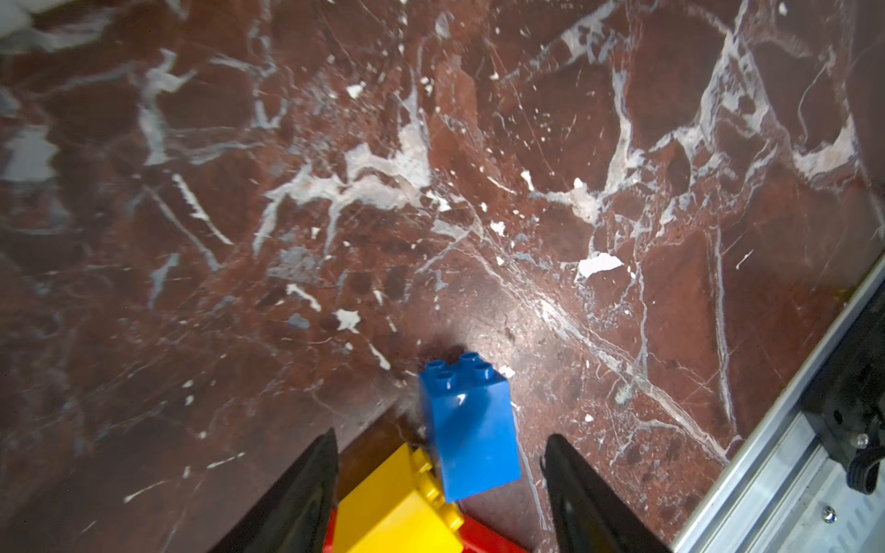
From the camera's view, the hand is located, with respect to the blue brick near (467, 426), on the left.
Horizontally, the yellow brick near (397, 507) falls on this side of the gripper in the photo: left
